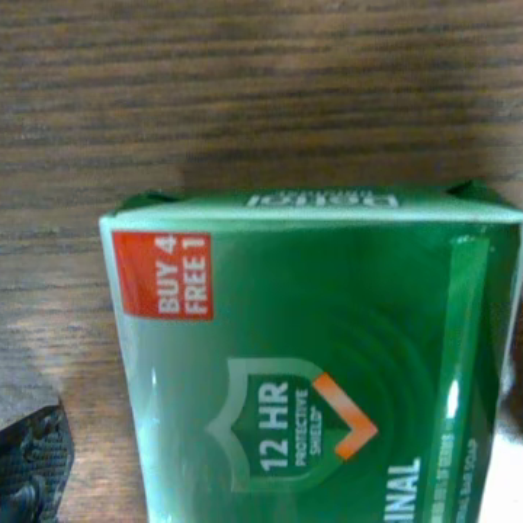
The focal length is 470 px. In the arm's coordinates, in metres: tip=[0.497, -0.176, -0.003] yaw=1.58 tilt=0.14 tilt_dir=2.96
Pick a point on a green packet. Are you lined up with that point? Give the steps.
Green packet: pixel (315, 304)
Going straight down, the gripper lands at: (295, 421)
Offset right in the picture ≈ 0.002 m
Offset up in the picture ≈ 0.038 m
Picture right, in the arm's axes = (cos(yaw), sin(yaw)) = (cos(1.58), sin(1.58)) = (-0.009, 1.000)
Picture up, in the arm's axes = (-sin(yaw), cos(yaw)) = (-1.000, -0.009)
Move = offset right × picture right + offset up × picture up = 0.002 × (-0.009, 1.000) + 0.038 × (-1.000, -0.009) = (-0.038, 0.002) m
Goal = tip + move = (0.497, -0.176) + (-0.038, 0.002) = (0.459, -0.174) m
Length of the move = √((-0.038)² + 0.002²) = 0.038 m
Lined up (within 0.02 m)? 0.038 ≥ 0.02, so no
